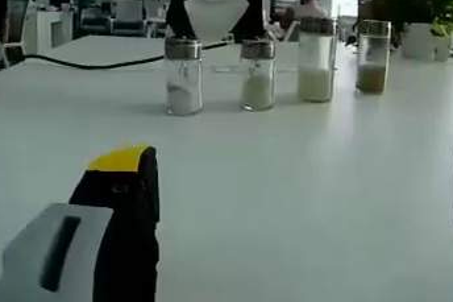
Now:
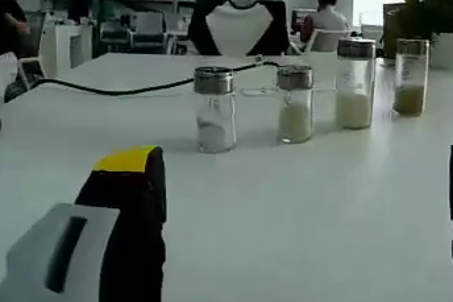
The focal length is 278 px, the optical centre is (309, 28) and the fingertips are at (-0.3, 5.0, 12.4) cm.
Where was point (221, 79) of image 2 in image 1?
[190, 46]
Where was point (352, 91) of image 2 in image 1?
[315, 67]
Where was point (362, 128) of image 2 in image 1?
[323, 102]
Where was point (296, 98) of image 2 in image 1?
[260, 70]
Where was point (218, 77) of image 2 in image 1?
[187, 44]
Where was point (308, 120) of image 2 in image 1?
[270, 90]
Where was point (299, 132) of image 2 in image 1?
[260, 100]
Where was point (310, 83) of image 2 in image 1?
[271, 53]
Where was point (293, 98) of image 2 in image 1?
[256, 70]
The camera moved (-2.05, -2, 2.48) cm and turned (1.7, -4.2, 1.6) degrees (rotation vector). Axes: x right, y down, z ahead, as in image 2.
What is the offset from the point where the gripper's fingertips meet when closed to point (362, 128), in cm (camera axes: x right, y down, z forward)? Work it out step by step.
In image 1: (323, 102)
Lens distortion: too large to triangulate
Depth by eye ≈ 36.0 cm
Right of the camera ≈ 7.3 cm
Down from the camera ≈ 13.8 cm
Offset = (right, down, depth) - fingertips = (7.3, 13.8, 36.0) - (-0.3, 5.0, 12.4) = (7.6, 8.8, 23.6) cm
Is that point where the fingertips would close? no
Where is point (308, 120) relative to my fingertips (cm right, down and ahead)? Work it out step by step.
In image 1: (270, 90)
Lens distortion: too large to triangulate
Depth by eye ≈ 31.6 cm
Right of the camera ≈ -0.1 cm
Down from the camera ≈ 10.9 cm
Offset = (right, down, depth) - fingertips = (-0.1, 10.9, 31.6) - (-0.3, 5.0, 12.4) = (0.2, 5.9, 19.2) cm
Is that point where the fingertips would close? no
